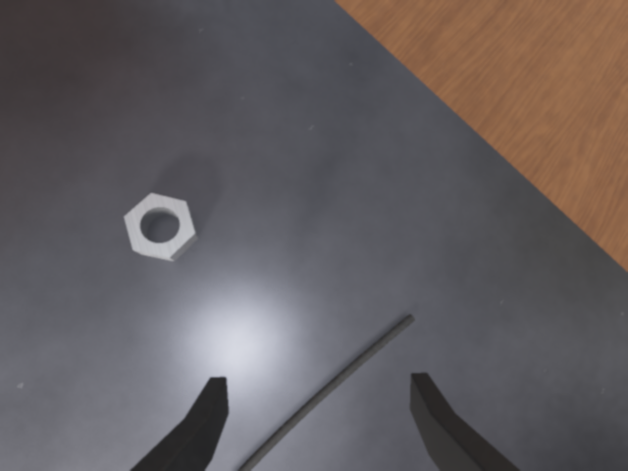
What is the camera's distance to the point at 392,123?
30.2 centimetres

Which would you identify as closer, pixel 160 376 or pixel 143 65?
pixel 160 376

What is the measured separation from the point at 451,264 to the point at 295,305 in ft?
0.44

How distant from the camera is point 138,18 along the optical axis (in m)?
0.27

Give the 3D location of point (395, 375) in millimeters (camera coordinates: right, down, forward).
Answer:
(61, 105, 261)

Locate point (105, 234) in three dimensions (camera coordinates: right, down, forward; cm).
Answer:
(-14.1, -0.1, 23.6)

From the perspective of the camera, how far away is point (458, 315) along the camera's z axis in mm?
281

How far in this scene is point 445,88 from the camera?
1.16 metres

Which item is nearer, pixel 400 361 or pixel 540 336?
pixel 400 361

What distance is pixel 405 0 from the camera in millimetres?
1193

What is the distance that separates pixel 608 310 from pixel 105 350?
1.341 ft

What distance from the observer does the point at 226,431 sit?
22.9 cm

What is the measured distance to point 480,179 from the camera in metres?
0.31

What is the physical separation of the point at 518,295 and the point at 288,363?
20.2cm

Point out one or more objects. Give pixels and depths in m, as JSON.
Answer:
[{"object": "nut", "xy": [148, 214], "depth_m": 0.231}]

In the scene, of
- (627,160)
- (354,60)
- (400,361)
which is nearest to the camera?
(400,361)

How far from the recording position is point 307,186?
0.899 feet

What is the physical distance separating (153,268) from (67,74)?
155 millimetres
